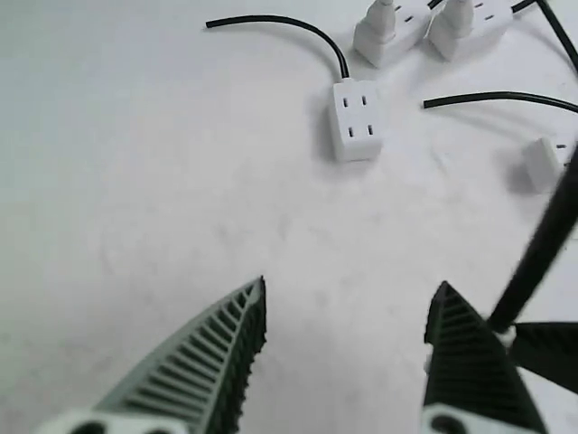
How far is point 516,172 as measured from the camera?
0.753 feet

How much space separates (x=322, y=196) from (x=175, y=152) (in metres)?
0.088

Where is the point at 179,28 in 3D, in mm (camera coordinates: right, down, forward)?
(-62, -113, 255)

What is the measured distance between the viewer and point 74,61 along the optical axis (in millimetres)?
251

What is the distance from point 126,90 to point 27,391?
0.171 metres

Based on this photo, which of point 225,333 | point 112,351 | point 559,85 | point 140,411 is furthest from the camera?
point 559,85

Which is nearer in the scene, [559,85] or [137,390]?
[137,390]

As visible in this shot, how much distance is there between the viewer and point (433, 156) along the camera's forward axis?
0.232 m

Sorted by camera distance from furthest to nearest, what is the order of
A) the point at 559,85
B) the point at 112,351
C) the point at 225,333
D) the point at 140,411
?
the point at 559,85, the point at 112,351, the point at 225,333, the point at 140,411

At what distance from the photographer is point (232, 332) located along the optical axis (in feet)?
0.342

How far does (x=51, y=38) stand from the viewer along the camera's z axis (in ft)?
0.838

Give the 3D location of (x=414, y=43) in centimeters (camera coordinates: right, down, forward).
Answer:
(8.1, -10.2, 25.0)

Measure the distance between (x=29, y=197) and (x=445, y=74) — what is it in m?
0.250

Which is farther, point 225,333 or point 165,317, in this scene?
point 165,317

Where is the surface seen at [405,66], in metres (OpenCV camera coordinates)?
(0.076, -0.087, 0.246)

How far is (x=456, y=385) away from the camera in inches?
3.48

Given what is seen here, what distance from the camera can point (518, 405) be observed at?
8.0 cm

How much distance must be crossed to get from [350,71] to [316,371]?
17.0 centimetres

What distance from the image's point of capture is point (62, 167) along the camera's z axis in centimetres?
23.5

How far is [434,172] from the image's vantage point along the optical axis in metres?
0.229

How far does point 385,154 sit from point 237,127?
3.39 inches

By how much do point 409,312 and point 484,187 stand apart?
81mm
